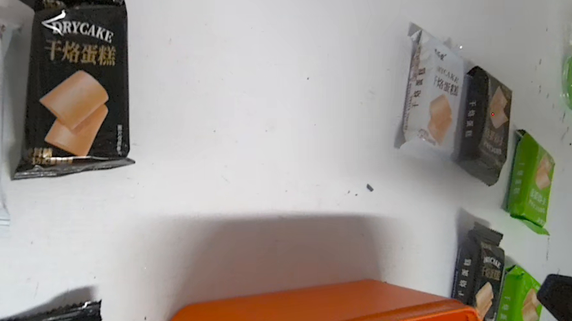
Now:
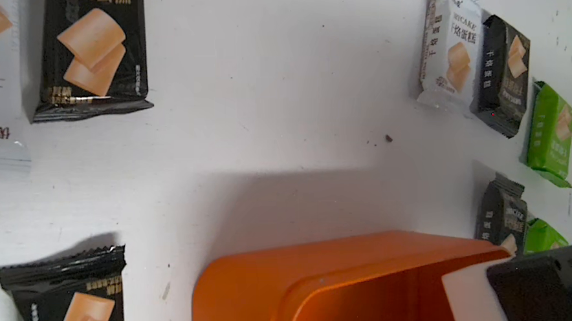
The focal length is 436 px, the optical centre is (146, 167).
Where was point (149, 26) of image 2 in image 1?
[132, 86]
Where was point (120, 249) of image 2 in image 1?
[96, 305]
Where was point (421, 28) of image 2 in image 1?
[405, 79]
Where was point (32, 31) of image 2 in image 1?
[15, 91]
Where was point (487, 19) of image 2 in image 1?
[470, 69]
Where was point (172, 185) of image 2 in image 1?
[151, 238]
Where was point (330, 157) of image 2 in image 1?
[311, 208]
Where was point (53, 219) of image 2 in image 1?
[30, 274]
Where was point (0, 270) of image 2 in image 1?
out of view
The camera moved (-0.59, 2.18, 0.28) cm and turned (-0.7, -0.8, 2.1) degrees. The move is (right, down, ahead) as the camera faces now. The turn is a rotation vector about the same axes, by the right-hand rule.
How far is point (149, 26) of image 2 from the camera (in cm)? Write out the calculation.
Match in image 1: (132, 86)
Lens distortion: small, but non-square pixels can throw off triangulation
Depth by eye ≈ 20.6 cm
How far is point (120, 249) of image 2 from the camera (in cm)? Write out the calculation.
Match in image 1: (96, 305)
Lens distortion: small, but non-square pixels can throw off triangulation
Depth by eye ≈ 19.1 cm
